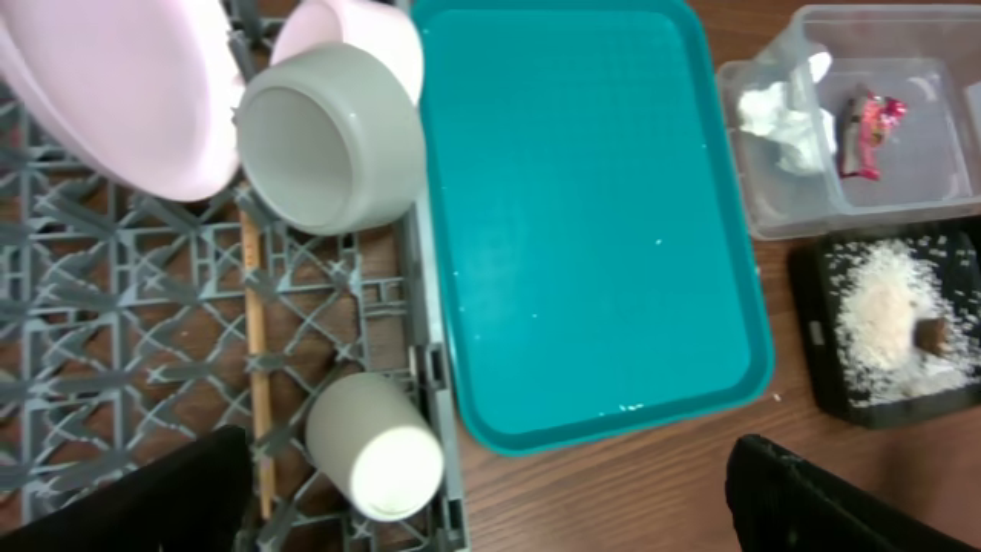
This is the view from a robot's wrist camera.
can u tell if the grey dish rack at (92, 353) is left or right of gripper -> Looks like left.
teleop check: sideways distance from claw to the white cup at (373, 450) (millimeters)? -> That's 66 millimeters left.
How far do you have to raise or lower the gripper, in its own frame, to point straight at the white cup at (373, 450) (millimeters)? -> It's 137 millimeters down.
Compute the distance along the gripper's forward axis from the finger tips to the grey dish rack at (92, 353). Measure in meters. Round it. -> The grey dish rack at (92, 353): 0.21 meters.
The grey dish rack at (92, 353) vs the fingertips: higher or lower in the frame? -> The grey dish rack at (92, 353) is higher in the frame.
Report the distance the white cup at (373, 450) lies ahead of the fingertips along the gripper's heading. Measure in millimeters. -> About 136 millimeters.
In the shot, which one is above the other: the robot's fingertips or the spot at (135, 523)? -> The robot's fingertips appear above the spot at (135, 523) in the shot.
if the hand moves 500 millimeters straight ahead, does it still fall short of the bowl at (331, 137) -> No
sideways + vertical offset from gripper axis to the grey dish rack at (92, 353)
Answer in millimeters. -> It's 277 millimeters left and 126 millimeters down.
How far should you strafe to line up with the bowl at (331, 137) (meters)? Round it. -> It's 0.09 meters left.
